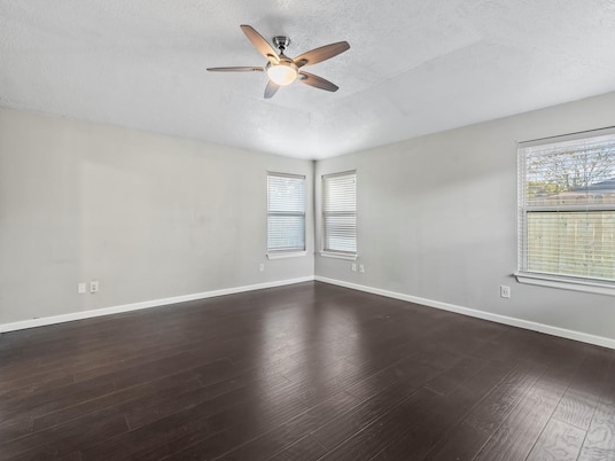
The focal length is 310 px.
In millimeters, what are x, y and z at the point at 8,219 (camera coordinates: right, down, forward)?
(-3222, -120, 3313)

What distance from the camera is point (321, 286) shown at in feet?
18.4

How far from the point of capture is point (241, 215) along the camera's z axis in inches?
203

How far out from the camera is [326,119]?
4021mm

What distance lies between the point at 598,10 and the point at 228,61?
259cm

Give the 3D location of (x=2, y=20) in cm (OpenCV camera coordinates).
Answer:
(-215, -149, 216)

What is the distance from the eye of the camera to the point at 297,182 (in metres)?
5.96

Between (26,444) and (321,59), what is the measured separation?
9.52 feet

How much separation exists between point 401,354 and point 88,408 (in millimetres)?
2368

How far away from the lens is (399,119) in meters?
3.86

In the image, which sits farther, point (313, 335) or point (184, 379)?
point (313, 335)

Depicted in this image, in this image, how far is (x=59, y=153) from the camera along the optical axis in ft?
11.8

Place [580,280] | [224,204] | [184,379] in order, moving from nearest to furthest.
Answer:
[184,379] → [580,280] → [224,204]

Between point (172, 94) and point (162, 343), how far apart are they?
2.60 metres

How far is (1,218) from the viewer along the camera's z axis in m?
3.27

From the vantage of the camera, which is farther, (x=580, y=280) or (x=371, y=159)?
(x=371, y=159)

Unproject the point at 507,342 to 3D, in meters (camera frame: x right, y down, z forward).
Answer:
(1.98, 1.10, 3.04)

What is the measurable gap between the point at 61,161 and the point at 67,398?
9.11 ft

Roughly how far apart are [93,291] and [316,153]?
155 inches

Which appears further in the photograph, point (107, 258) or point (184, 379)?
point (107, 258)

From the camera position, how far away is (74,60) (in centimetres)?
266

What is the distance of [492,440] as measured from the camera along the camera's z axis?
169 cm

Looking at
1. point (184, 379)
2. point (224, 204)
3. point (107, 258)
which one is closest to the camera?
point (184, 379)
